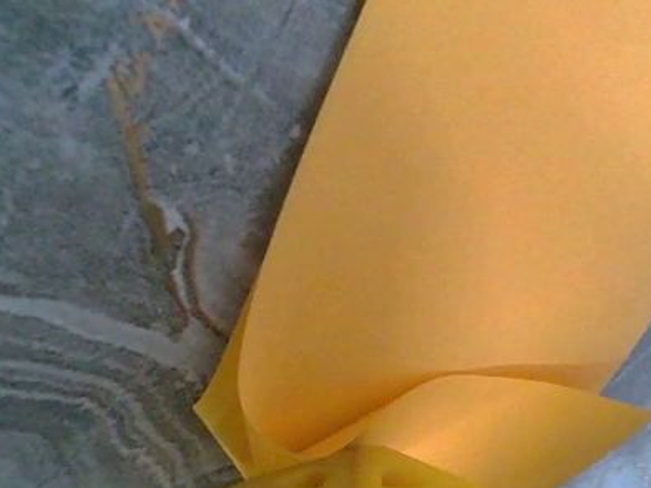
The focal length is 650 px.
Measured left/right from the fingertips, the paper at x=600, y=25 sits 0.029 m to the right.
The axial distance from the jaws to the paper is 0.009 m.
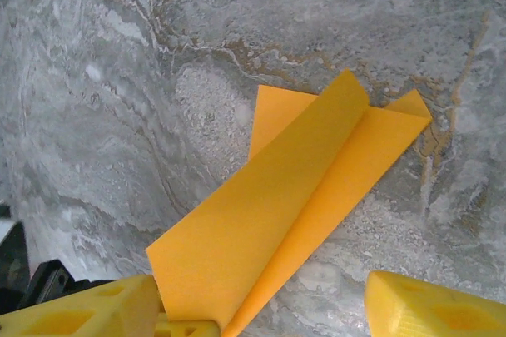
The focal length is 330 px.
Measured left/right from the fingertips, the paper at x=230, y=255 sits 0.013 m to the left.
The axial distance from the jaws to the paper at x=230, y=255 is 0.042 m.
